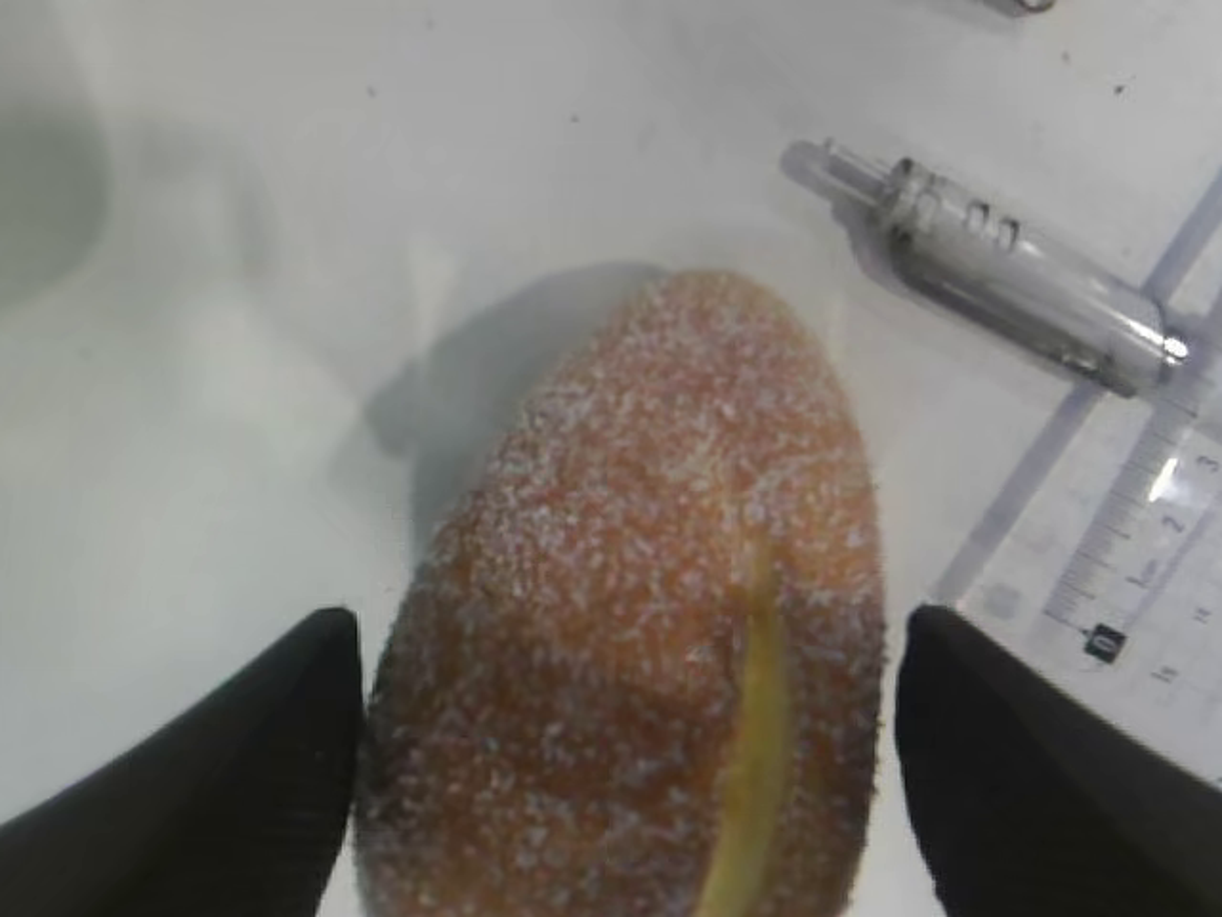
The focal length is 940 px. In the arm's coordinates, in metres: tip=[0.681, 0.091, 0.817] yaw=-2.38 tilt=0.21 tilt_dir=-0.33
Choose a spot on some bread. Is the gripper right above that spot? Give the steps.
Bread: at (640, 614)
Spot straight below the gripper: (630, 674)
Error right in the image ≈ 0.002 m
Error up in the image ≈ 0.016 m
Image right, in the arm's axes = (cos(yaw), sin(yaw)) = (cos(-2.38), sin(-2.38)) = (-0.724, -0.690)
Image up, in the arm's axes = (-sin(yaw), cos(yaw)) = (0.690, -0.724)
Move = error right * image right + error up * image up = 0.002 * (-0.724, -0.690) + 0.016 * (0.690, -0.724) = (0.010, -0.013) m
Goal = tip + move = (0.681, 0.091) + (0.010, -0.013) = (0.691, 0.078) m
Length of the move = sqrt(0.010^2 + (-0.013)^2) = 0.016 m
Lined up (within 0.02 m)? 0.016 < 0.02, so yes
